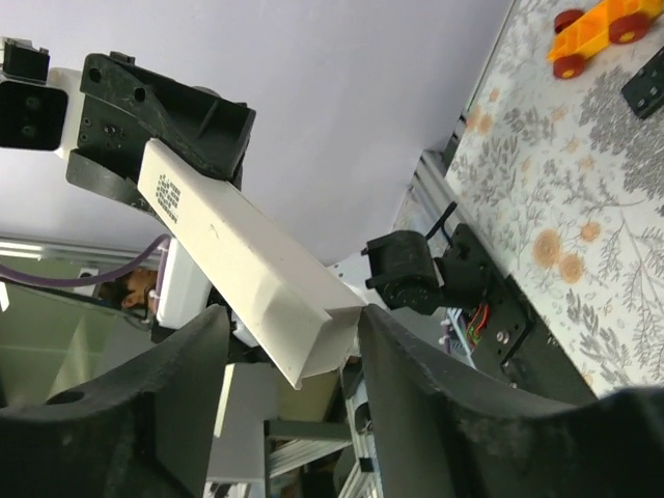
- How far off is the surface at (x=281, y=288) from whoever took this picture? Tell me briefly.
- Looking through the camera, the surface at (x=281, y=288) is about 144mm away.
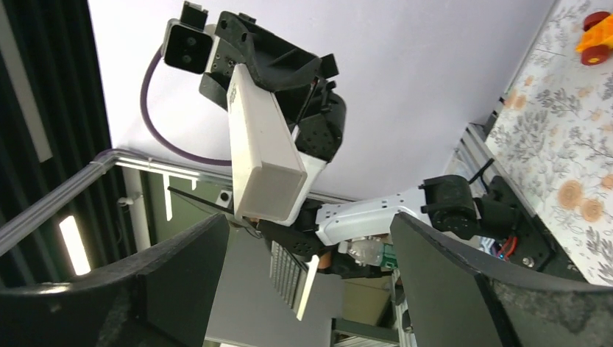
- How far off is the surface at (x=16, y=78) from whoever took this picture? Tell me briefly.
- Looking through the camera, the surface at (x=16, y=78) is about 1825mm away.
